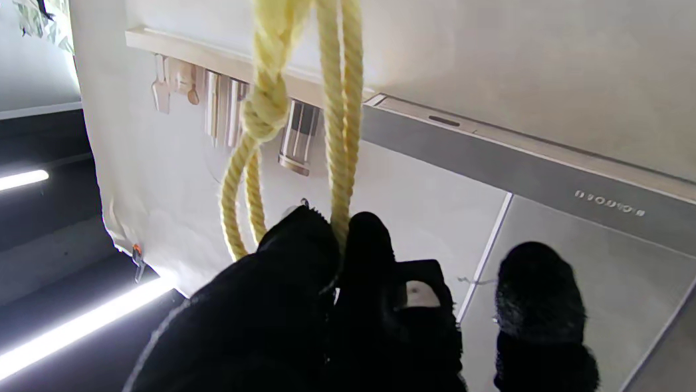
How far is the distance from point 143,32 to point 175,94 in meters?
0.098

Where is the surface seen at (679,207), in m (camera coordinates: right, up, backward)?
(0.262, -0.009, -0.276)

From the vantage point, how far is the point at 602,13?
0.287 metres

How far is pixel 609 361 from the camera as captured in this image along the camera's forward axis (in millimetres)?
337

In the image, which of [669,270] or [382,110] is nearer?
[669,270]

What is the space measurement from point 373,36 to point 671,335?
411 mm

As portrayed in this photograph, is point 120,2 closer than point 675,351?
No

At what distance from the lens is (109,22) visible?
1.952 ft

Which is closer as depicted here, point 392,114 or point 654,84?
point 654,84

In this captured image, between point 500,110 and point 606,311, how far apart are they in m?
0.216

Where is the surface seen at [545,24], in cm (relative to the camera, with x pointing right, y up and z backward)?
(17.3, 15.0, -31.4)

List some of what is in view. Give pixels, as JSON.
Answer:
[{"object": "knot", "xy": [265, 108]}]

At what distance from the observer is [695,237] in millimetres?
275

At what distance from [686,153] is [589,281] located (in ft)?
0.447

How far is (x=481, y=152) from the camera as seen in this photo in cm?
36.1

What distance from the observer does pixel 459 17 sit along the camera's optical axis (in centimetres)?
35.7

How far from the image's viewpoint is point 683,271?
28.9 centimetres

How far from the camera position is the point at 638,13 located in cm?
27.2
